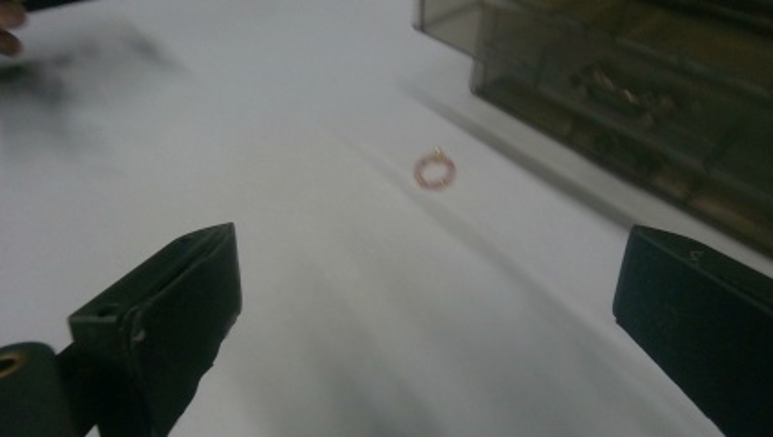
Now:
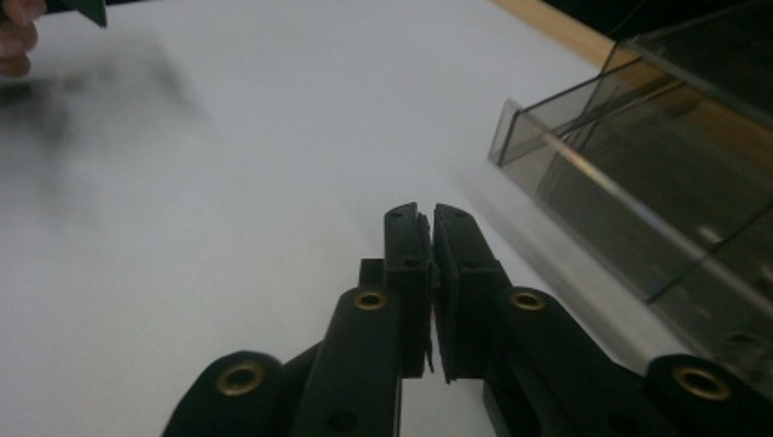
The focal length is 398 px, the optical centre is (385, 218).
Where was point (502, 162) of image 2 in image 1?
[424, 26]
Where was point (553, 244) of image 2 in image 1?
[489, 119]
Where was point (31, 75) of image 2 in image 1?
[24, 58]
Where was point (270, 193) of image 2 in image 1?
[249, 115]
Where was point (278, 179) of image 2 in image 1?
[254, 104]
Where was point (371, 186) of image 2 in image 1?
[334, 100]
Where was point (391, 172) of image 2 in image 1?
[349, 88]
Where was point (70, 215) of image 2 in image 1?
[79, 149]
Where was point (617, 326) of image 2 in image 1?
[544, 163]
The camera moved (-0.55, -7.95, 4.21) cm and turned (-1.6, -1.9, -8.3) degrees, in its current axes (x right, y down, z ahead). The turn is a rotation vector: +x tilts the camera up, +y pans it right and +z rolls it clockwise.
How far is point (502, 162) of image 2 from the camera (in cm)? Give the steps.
In image 1: (424, 26)
Lens distortion: small
Without the rotation = (424, 26) rotated by (1.6, 1.9, 8.3) degrees = (467, 20)
Parallax in y = 20 - 162 = -142 px
Pixels from centre = 20 - 218 = -198 px
Depth = (focal length * move down - pixels from centre * move ahead) / parallax = (398 * (-7.95) - (-198) * 4.21) / (-142) = (-3164.1 - (-833.58)) / (-142) = -2330.52 / (-142) = 16.4 cm
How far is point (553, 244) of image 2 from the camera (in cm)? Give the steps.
In image 1: (489, 119)
Lens distortion: small
Without the rotation = (489, 119) rotated by (1.6, 1.9, 8.3) degrees = (518, 123)
Parallax in y = 123 - 244 = -121 px
Pixels from centre = 123 - 218 = -95 px
Depth = (focal length * move down - pixels from centre * move ahead) / parallax = (398 * (-7.95) - (-95) * 4.21) / (-121) = (-3164.1 - (-399.95)) / (-121) = -2764.15 / (-121) = 22.8 cm
